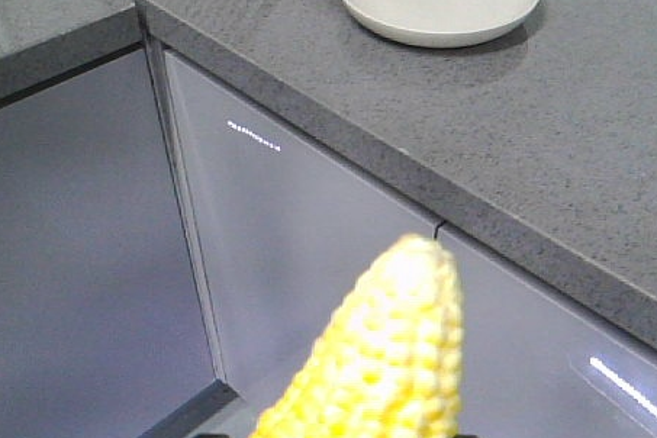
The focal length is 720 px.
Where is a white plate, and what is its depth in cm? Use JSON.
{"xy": [431, 15], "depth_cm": 75.4}
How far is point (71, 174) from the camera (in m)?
0.853
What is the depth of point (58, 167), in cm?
83.3
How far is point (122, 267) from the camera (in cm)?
102.7
